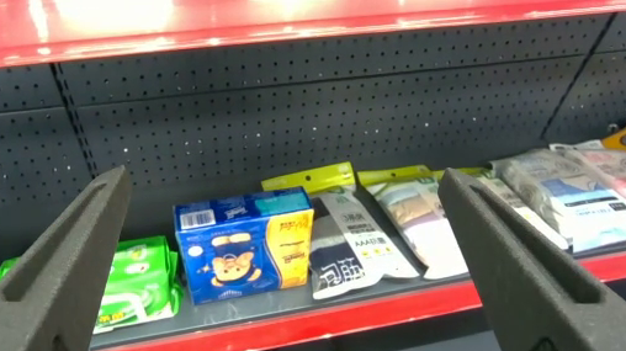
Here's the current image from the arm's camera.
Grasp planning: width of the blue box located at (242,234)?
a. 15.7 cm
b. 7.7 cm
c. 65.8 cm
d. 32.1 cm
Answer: a. 15.7 cm
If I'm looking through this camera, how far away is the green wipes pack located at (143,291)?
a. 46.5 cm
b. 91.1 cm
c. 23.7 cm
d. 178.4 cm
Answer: a. 46.5 cm
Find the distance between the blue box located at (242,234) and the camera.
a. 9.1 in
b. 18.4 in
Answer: b. 18.4 in
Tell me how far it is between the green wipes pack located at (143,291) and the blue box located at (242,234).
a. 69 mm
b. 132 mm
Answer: b. 132 mm
